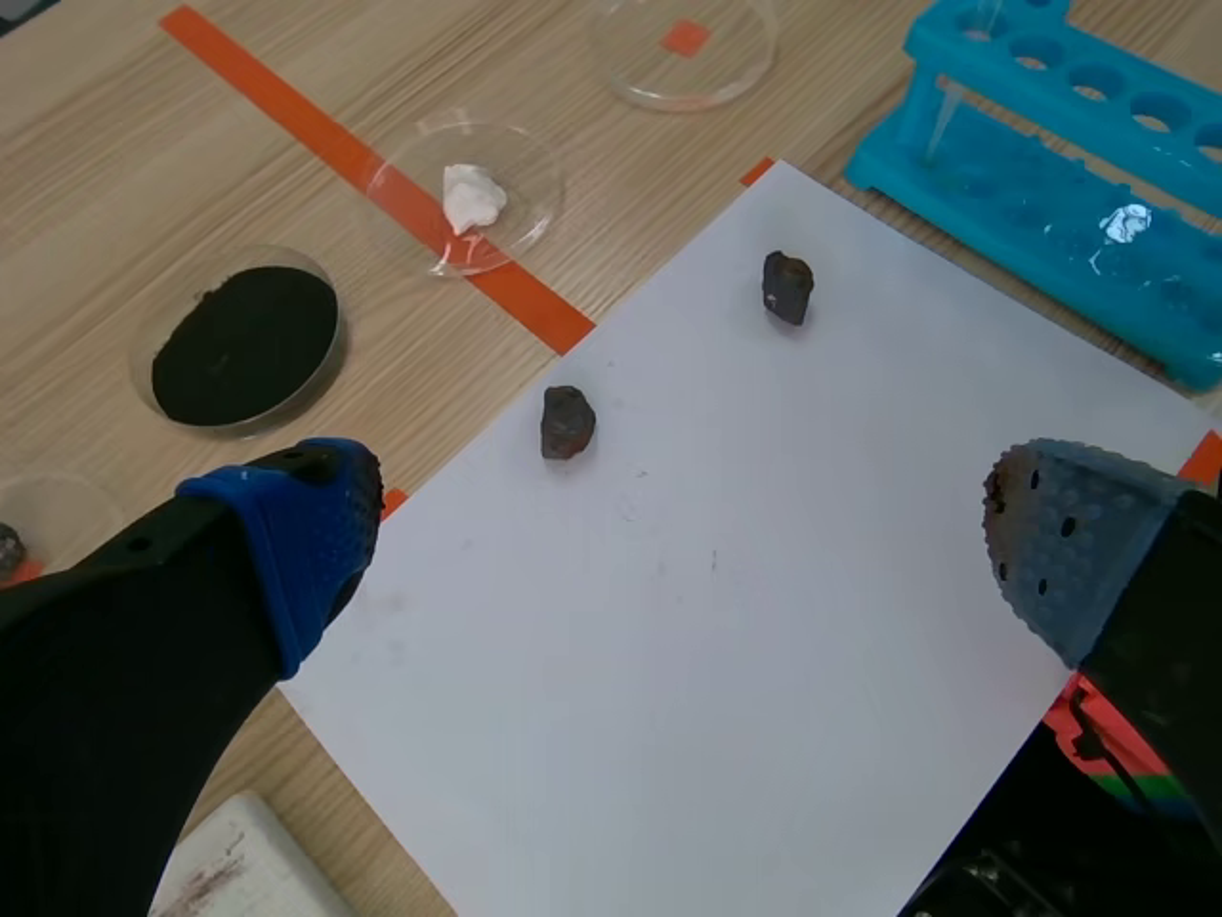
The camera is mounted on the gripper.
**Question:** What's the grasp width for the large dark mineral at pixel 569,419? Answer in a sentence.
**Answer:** From the image, the width of the large dark mineral at pixel 569,419 is estimated at 19 mm.

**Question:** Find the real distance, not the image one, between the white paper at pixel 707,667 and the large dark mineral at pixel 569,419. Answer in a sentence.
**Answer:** In the real scene, the white paper at pixel 707,667 and the large dark mineral at pixel 569,419 are separated by 98 mm, point to point.

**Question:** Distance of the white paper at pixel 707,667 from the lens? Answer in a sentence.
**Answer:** Seen from the camera, the white paper at pixel 707,667 lies at a depth of 249 mm.

